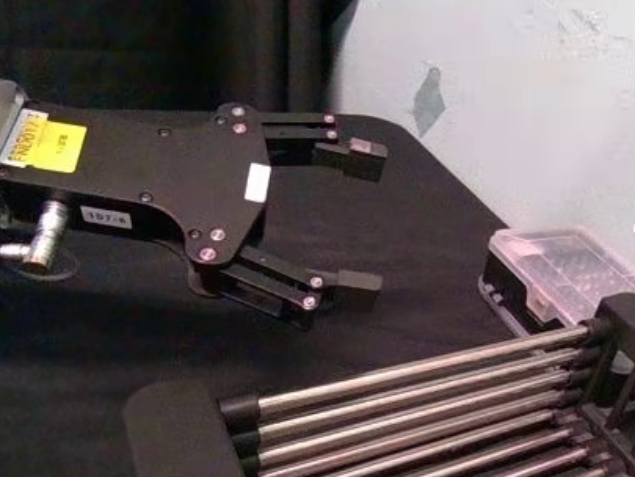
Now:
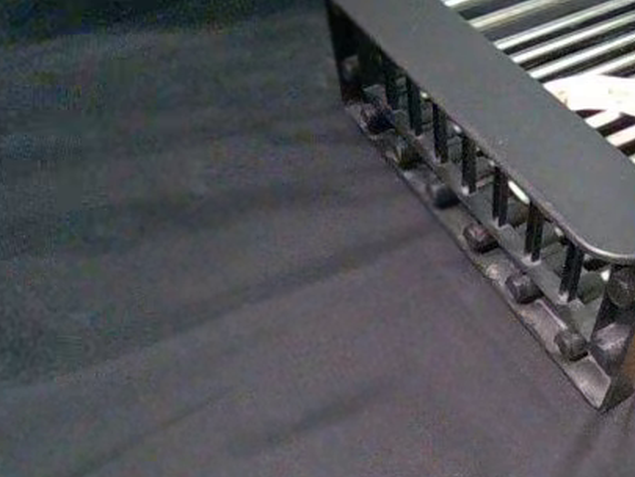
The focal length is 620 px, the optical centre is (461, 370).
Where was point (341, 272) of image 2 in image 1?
out of view
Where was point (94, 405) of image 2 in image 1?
out of view
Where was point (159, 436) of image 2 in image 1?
out of view
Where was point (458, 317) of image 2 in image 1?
out of view
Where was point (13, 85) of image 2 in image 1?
out of view
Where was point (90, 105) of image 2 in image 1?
out of view
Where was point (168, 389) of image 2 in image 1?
out of view
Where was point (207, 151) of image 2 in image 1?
out of view
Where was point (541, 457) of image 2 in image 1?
out of view
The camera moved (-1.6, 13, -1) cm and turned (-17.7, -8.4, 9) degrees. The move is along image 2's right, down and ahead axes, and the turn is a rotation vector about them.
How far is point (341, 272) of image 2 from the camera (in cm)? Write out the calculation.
Match in image 1: out of view, so can't triangulate
Depth ≈ 25.8 cm
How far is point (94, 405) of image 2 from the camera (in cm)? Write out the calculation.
Match in image 1: out of view, so can't triangulate
Depth ≈ 22.6 cm
